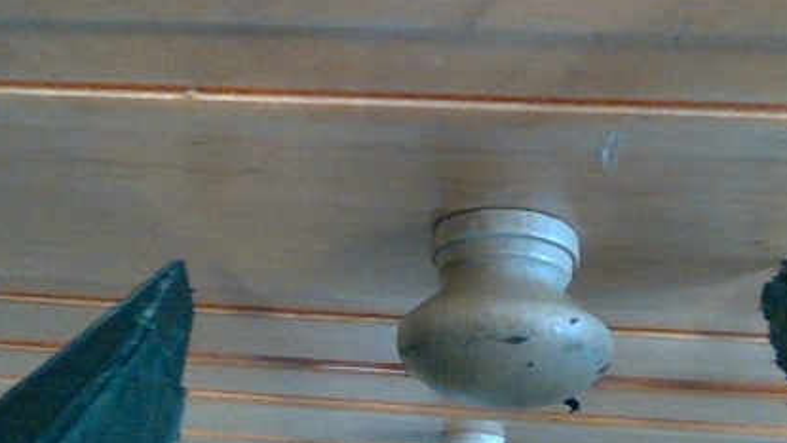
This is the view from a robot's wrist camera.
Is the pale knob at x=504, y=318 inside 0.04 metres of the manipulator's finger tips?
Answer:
Yes
